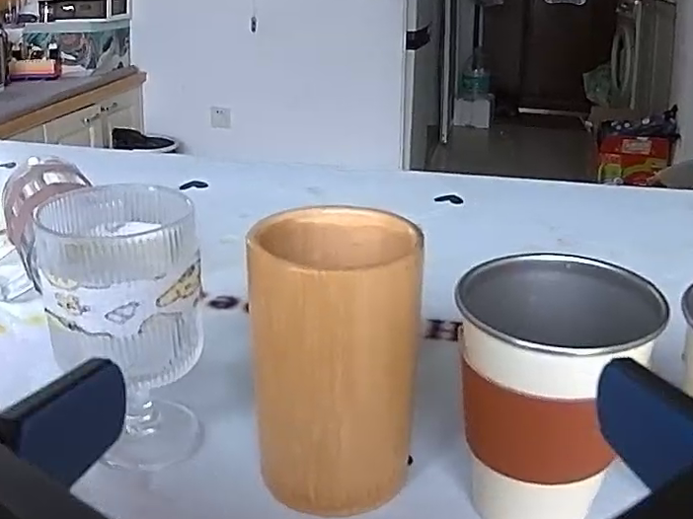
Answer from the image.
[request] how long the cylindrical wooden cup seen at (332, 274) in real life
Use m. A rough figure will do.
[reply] My estimate is 0.13 m.
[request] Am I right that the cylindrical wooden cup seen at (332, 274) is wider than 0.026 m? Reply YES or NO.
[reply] YES
